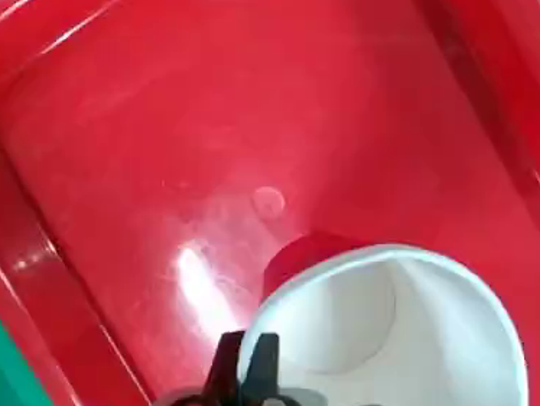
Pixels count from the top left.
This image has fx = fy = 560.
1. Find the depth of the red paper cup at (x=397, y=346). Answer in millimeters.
Estimated at 184 millimeters.
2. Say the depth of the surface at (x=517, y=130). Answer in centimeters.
That's 22.2 centimeters.
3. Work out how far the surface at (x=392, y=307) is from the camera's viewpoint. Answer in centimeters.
It's about 18.8 centimeters away.
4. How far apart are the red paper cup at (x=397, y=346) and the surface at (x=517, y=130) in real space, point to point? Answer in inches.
approx 4.0 inches
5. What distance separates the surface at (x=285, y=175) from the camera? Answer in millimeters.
It's about 247 millimeters away.
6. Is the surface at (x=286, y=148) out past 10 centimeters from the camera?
yes
